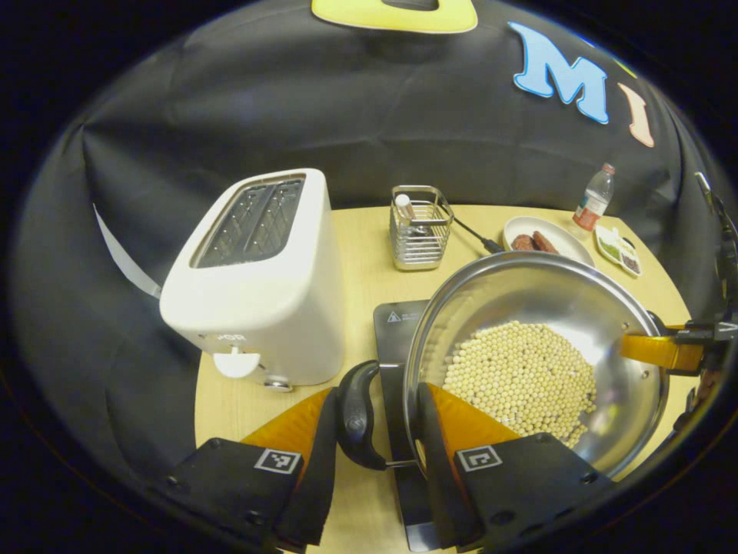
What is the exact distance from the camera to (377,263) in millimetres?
381

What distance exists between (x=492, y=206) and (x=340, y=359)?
19.75 inches

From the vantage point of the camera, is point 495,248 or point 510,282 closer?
point 510,282

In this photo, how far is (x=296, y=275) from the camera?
5.51 inches

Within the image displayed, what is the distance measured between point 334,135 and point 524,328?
0.419 m

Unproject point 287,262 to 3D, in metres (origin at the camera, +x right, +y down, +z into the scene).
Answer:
(-0.051, -0.010, 0.147)

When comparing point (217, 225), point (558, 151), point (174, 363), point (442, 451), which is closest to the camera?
point (442, 451)

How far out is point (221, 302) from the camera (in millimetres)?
124

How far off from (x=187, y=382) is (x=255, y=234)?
1.258 feet

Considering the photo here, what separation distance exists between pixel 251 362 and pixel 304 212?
0.133 m

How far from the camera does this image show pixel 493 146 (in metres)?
0.387

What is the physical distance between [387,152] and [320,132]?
0.127m

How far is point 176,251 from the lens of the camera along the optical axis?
421 millimetres

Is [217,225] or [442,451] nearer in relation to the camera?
[442,451]

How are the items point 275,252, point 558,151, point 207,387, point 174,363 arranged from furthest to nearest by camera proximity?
point 558,151 → point 174,363 → point 207,387 → point 275,252

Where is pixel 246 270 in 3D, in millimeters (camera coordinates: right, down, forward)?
(-77, -5, 141)

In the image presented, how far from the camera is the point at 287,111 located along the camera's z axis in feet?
0.965

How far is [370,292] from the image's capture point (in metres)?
0.342

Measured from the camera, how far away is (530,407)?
0.152m

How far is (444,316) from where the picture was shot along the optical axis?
18.8 cm

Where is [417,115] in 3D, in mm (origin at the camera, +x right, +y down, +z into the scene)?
(82, -318, 332)

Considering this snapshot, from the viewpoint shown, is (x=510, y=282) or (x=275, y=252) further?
(x=510, y=282)

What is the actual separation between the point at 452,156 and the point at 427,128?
0.272 ft
